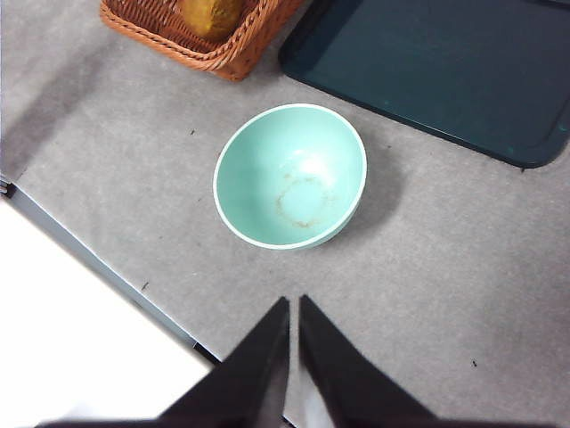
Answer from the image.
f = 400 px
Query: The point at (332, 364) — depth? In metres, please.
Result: I'd say 0.082 m.
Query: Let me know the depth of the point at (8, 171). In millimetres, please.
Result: Looks like 466 mm.
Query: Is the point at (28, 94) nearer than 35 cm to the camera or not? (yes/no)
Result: No
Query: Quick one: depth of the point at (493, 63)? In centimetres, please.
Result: Roughly 34.7 cm from the viewpoint.
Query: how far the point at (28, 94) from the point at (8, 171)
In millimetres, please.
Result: Looks like 109 mm.
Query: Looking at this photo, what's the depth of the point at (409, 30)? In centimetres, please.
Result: Looks like 38.2 cm.
